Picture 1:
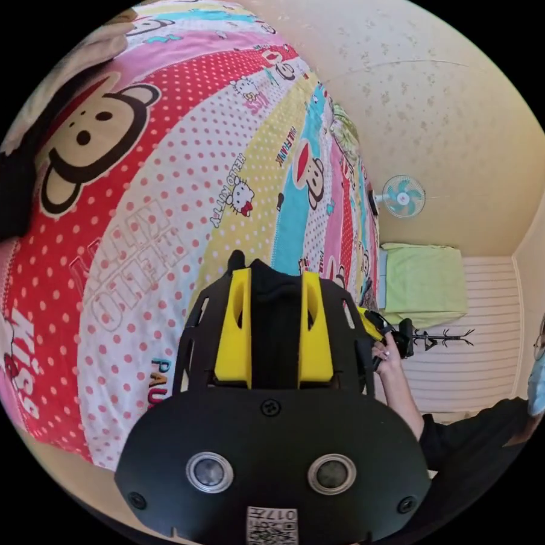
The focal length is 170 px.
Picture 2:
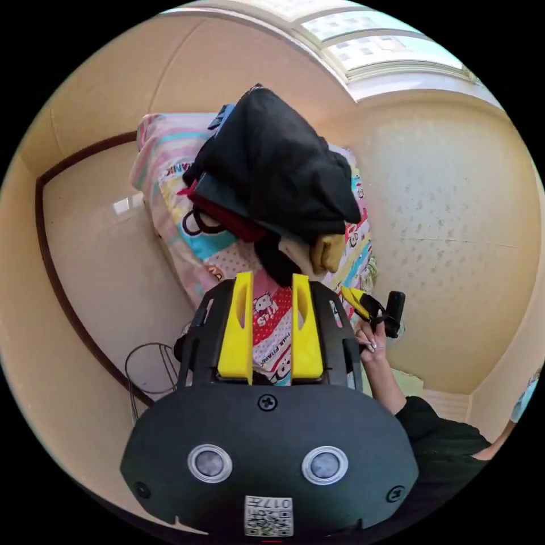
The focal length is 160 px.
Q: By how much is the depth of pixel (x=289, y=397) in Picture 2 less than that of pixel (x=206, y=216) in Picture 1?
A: 5.7 in
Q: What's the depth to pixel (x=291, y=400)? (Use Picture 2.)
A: 1.8 in
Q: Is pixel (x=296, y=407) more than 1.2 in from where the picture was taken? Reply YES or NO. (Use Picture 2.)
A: YES
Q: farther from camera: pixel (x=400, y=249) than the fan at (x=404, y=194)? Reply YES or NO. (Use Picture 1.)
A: YES
